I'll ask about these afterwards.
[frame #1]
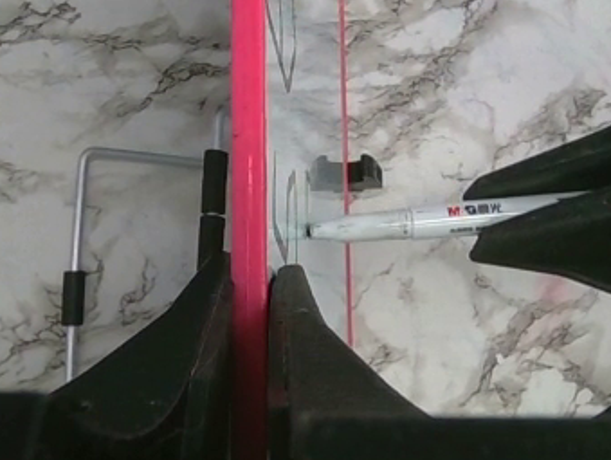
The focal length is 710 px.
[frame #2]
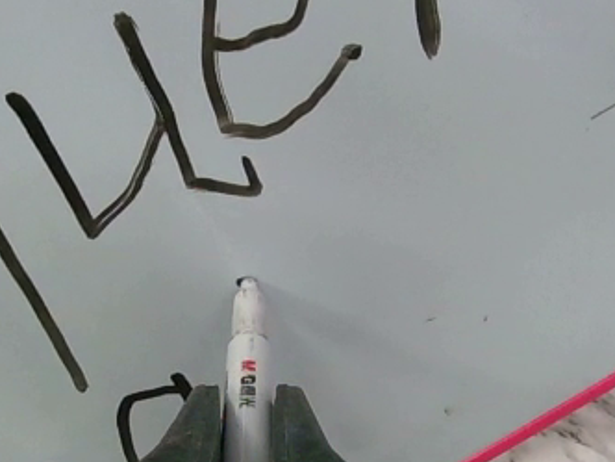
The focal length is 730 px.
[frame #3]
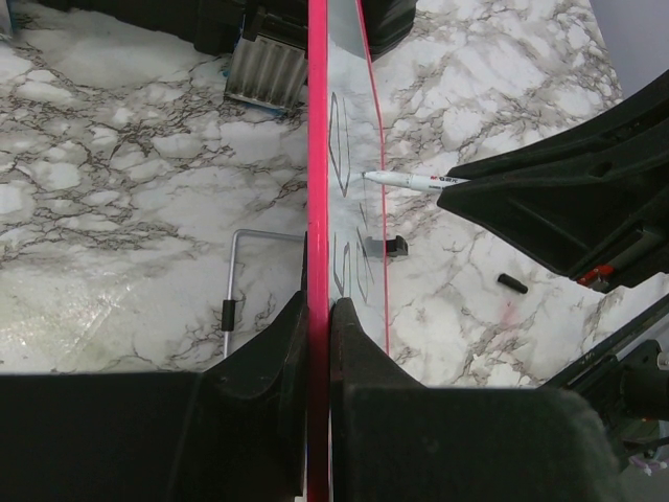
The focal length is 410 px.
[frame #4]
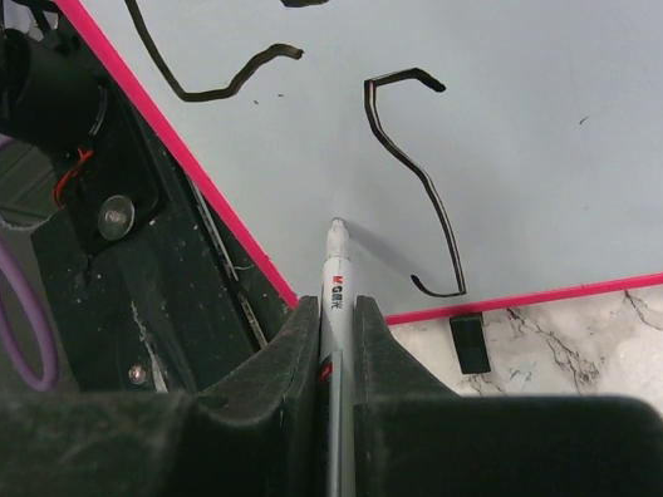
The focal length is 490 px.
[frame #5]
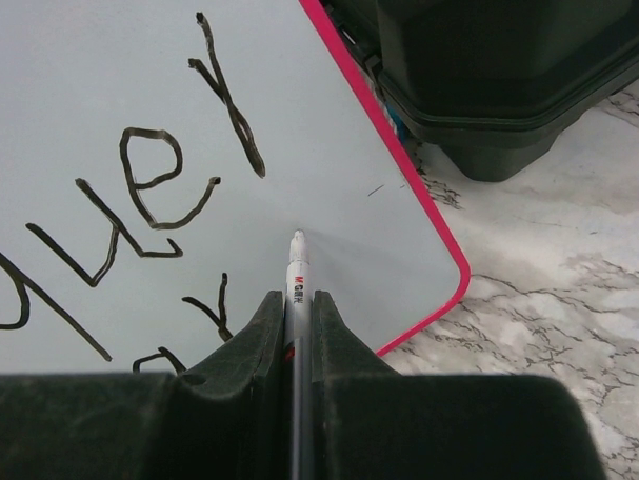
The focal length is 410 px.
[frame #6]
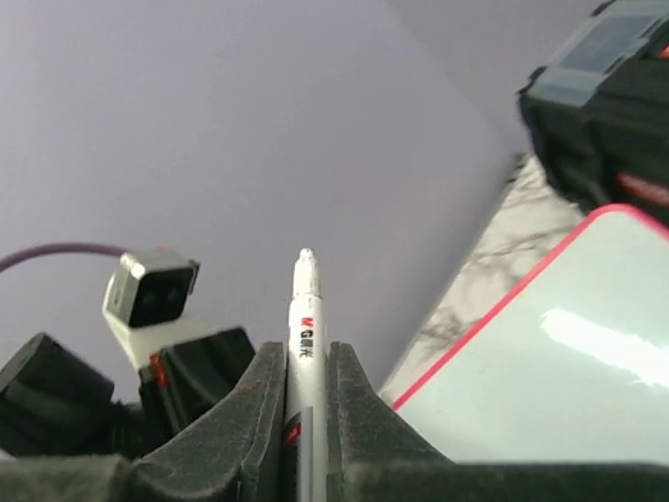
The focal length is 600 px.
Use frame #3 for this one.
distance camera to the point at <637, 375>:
53.5 cm
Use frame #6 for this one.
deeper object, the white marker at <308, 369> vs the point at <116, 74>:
The point at <116, 74>
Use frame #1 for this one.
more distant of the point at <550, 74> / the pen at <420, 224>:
The point at <550, 74>
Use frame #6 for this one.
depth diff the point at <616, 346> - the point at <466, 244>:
-51.1 cm
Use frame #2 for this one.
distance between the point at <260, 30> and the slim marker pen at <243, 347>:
6.8 cm
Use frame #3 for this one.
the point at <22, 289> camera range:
29.0 cm
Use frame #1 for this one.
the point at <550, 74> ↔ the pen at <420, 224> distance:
37.8 cm
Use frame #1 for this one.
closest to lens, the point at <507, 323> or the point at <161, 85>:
The point at <161, 85>
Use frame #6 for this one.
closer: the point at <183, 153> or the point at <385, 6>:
The point at <183, 153>
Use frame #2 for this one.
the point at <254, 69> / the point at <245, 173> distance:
2.4 cm
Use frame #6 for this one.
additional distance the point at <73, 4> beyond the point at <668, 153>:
24.8 cm
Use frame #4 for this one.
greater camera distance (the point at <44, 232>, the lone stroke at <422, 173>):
The point at <44, 232>
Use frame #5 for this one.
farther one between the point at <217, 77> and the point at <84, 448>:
The point at <217, 77>
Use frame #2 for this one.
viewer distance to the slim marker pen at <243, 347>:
15.7 cm
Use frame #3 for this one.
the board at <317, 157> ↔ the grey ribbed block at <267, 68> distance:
25.9 cm
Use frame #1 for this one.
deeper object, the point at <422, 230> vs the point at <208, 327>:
The point at <422, 230>
